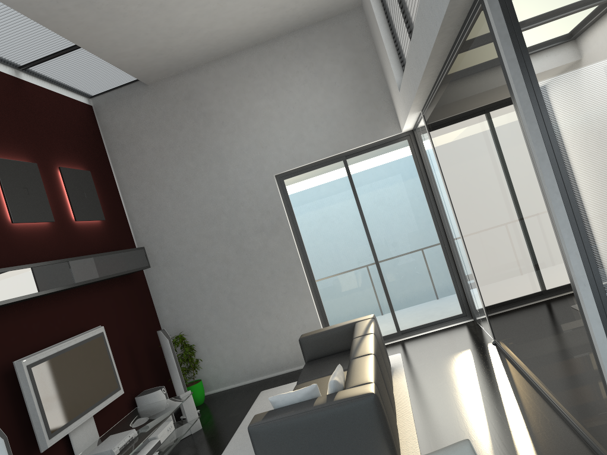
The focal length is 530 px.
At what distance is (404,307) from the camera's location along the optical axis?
24.0 ft

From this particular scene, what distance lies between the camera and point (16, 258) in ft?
16.8

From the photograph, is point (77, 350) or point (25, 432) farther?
point (77, 350)

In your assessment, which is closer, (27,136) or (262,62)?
(27,136)

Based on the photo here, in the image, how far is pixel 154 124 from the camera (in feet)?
24.8

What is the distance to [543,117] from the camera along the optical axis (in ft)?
8.42

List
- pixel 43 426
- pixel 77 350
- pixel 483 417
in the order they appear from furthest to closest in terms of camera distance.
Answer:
pixel 77 350
pixel 43 426
pixel 483 417

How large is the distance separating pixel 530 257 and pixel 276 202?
4479mm

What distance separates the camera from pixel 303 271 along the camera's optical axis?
24.1 feet

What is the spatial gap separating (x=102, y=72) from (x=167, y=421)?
4.46m

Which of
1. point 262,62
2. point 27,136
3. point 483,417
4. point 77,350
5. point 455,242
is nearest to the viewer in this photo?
point 483,417

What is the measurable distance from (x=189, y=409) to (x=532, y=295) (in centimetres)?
412

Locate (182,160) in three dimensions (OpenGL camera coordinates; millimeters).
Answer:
(-1737, 956, -7532)

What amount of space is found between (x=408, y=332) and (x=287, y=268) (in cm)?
190

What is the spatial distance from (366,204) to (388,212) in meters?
0.32

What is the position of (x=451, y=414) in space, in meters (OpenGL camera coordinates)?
(1.22, -1.55, -4.36)

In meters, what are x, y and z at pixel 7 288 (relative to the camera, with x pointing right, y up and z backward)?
(-2.50, -0.52, -4.45)

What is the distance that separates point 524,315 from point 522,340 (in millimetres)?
448

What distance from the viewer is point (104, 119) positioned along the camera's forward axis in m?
7.66

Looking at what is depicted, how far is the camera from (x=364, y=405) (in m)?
3.45

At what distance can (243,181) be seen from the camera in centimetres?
742

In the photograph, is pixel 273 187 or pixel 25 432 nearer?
pixel 25 432

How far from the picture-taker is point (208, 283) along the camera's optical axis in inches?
297
